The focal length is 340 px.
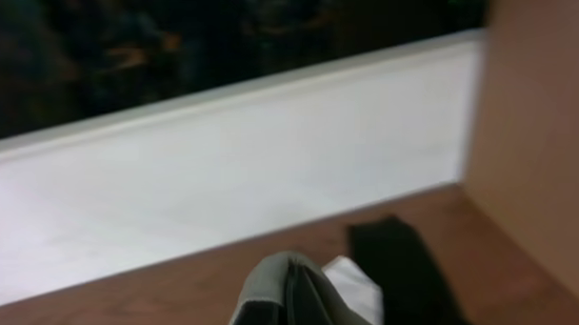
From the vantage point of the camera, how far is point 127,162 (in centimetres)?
68.1

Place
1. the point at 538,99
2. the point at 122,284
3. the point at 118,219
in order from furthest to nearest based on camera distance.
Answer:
1. the point at 122,284
2. the point at 118,219
3. the point at 538,99

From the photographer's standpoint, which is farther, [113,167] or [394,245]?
[394,245]

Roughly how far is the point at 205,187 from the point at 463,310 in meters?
0.570

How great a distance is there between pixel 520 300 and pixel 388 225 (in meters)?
0.286

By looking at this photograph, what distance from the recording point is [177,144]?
27.00 inches

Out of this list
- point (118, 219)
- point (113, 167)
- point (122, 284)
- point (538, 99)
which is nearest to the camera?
point (538, 99)

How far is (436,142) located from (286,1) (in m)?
0.488

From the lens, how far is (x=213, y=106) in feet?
2.175

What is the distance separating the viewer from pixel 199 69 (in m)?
0.660

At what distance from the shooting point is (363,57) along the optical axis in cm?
71.4

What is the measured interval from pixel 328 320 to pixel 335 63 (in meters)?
0.687

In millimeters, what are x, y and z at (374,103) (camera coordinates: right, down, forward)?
(182, -127, 742)

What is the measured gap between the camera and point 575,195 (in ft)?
1.914

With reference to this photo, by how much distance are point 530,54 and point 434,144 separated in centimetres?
28.6

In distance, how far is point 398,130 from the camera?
0.797m

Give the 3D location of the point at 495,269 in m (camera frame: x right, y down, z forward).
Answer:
(0.419, 0.219, 0.694)

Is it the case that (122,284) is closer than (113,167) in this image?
No

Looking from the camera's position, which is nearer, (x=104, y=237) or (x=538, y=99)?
(x=538, y=99)

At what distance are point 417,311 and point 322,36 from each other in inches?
21.51

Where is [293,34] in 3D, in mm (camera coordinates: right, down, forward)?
(7, -249, 665)

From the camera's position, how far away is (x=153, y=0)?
582 millimetres

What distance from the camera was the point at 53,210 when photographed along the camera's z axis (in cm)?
69.8
